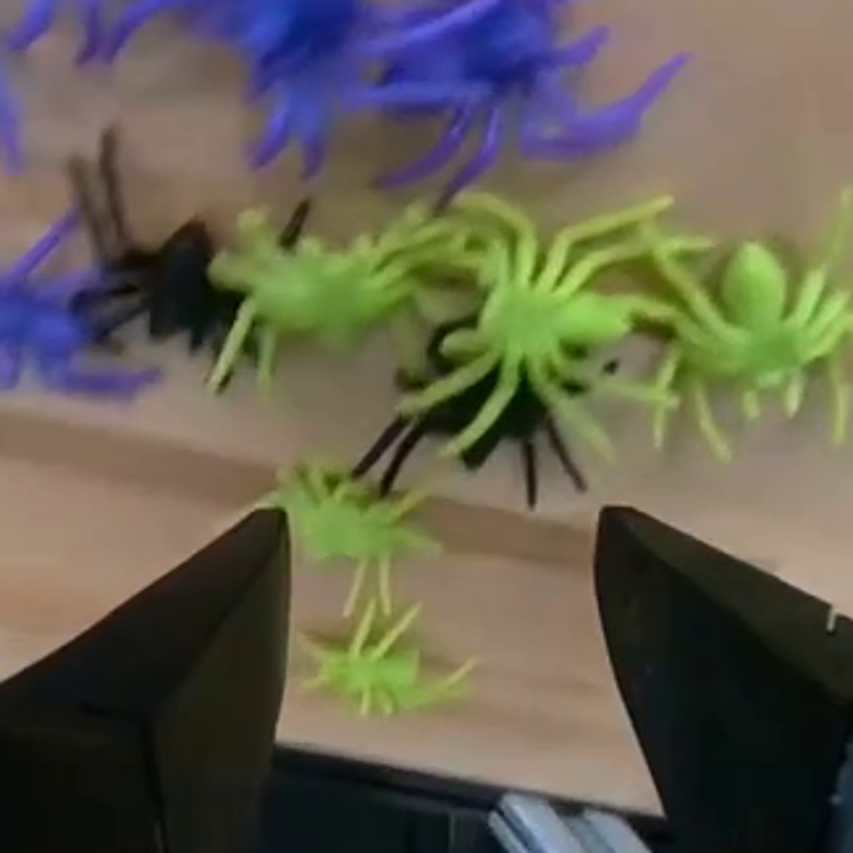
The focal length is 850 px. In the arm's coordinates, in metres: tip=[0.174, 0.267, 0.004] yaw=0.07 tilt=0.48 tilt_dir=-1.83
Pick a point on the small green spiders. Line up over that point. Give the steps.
Small green spiders: pixel (355, 526)
Going straight down, the gripper lands at: (466, 482)
Error right in the picture: about -0.015 m
Error up in the picture: about -0.011 m
Picture right, in the arm's axes = (cos(yaw), sin(yaw)) = (cos(0.07), sin(0.07)) = (0.998, 0.070)
Picture up, in the arm's axes = (-sin(yaw), cos(yaw)) = (-0.070, 0.998)
Move = error right * picture right + error up * picture up = -0.015 * (0.998, 0.070) + (-0.011) * (-0.070, 0.998) = (-0.014, -0.012) m
Goal = tip + move = (0.174, 0.267) + (-0.014, -0.012) = (0.160, 0.255) m
Distance to move = sqrt((-0.014)^2 + (-0.012)^2) = 0.018 m
Lined up to begin with (within 0.02 m)? 0.018 < 0.02, so yes
